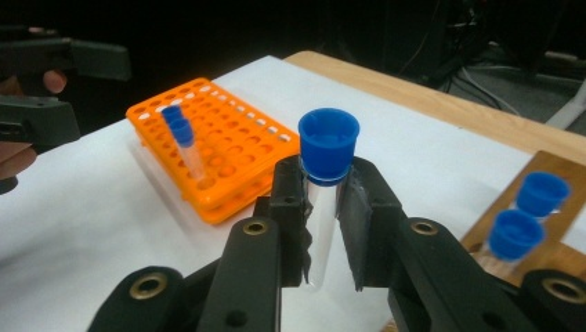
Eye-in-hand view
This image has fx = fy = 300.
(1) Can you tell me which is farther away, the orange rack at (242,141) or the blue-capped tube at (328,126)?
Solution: The orange rack is the farther one.
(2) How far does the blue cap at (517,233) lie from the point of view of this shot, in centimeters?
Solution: The camera is 12.0 cm from the blue cap at (517,233).
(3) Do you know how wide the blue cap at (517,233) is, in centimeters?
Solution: It measures about 2.1 cm.
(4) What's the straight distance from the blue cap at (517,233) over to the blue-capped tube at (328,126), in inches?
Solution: I get 4.0 in.
